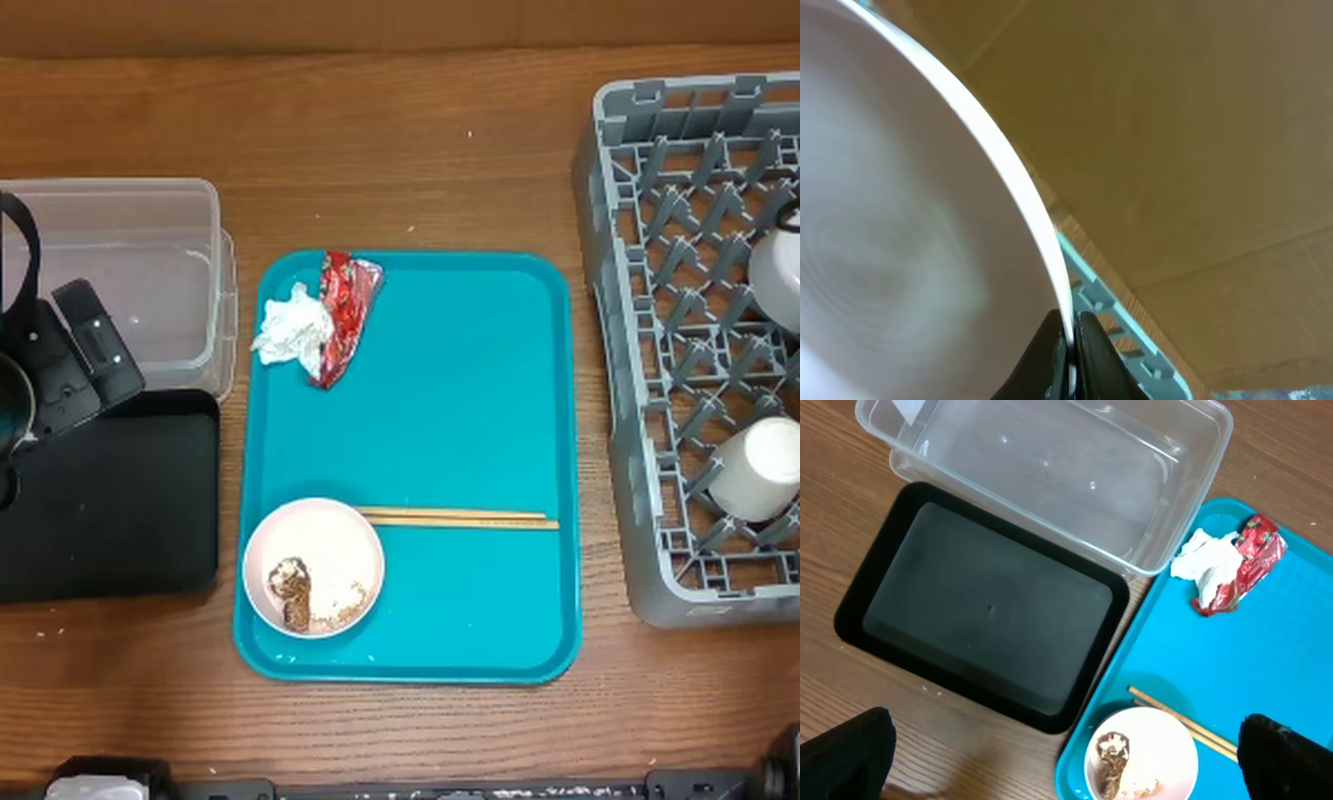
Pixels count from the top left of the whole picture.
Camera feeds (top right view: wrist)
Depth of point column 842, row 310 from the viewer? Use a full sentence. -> From where the picture was taken, point column 842, row 310 is about 5.0 inches away.
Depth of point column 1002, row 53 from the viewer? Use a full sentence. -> From where the picture was taken, point column 1002, row 53 is about 16.5 inches away.
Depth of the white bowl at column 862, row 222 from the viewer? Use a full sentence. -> From where the picture was taken, the white bowl at column 862, row 222 is about 4.4 inches away.
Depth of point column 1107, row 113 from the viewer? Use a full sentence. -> From where the picture was taken, point column 1107, row 113 is about 15.8 inches away.
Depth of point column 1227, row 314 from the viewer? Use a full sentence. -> From where the picture was taken, point column 1227, row 314 is about 18.3 inches away.
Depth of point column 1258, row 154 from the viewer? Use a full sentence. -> From where the picture was taken, point column 1258, row 154 is about 14.1 inches away.
